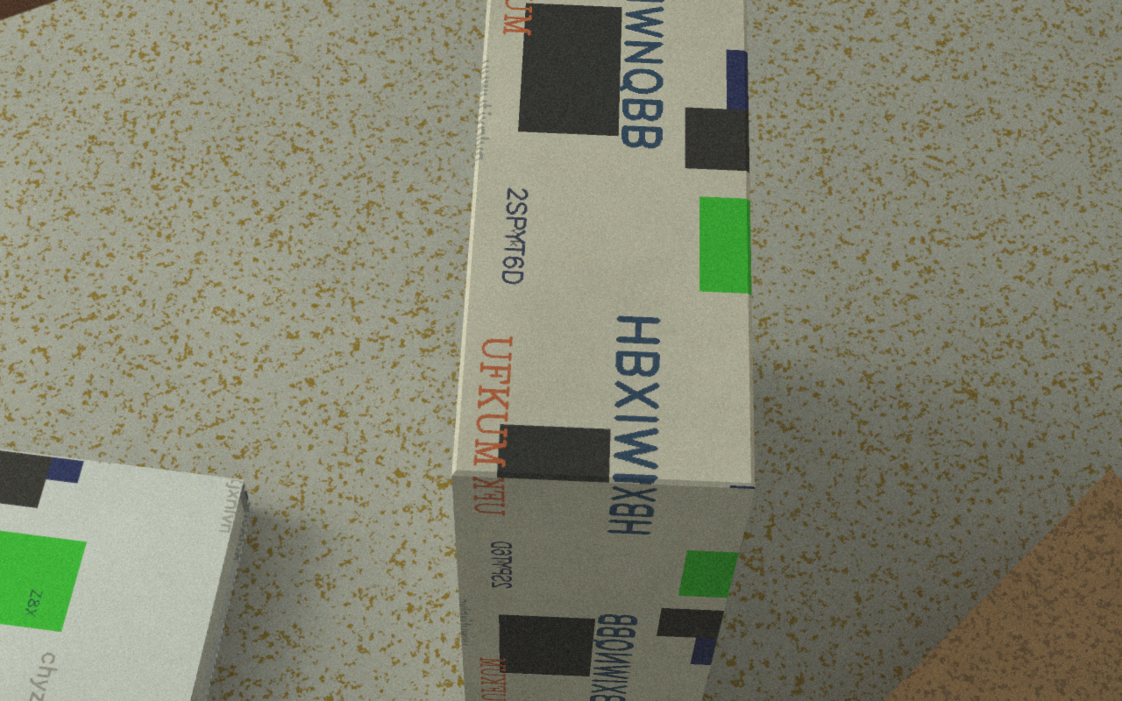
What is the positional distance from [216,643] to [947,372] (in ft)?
0.931

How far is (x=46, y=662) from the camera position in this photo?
0.610 meters

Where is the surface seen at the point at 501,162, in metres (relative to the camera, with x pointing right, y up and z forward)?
(-0.012, 0.038, 0.381)

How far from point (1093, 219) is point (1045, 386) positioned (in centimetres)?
8.1

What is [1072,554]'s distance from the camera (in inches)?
23.58

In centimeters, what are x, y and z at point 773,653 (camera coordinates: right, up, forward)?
(7.3, -10.4, 64.2)

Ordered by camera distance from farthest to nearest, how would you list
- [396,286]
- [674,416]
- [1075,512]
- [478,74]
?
[478,74] > [396,286] > [1075,512] > [674,416]

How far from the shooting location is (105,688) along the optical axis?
1.987ft

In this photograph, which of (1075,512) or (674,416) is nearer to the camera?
(674,416)

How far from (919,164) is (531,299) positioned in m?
0.417

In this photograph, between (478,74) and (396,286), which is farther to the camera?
(478,74)

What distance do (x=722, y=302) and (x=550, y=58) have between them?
6.9 cm

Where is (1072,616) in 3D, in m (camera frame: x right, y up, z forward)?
(0.160, -0.083, 0.588)

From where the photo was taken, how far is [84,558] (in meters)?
0.629

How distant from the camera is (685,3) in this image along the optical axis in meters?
0.404

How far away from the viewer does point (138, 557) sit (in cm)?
62.9

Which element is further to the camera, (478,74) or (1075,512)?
(478,74)

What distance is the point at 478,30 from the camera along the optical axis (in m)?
0.779

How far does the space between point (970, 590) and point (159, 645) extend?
0.912ft

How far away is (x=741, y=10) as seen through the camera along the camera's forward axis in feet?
1.323

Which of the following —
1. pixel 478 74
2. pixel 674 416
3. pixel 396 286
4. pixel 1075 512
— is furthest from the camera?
pixel 478 74

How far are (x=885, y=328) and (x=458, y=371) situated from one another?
162mm

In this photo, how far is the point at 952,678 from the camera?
0.577 meters
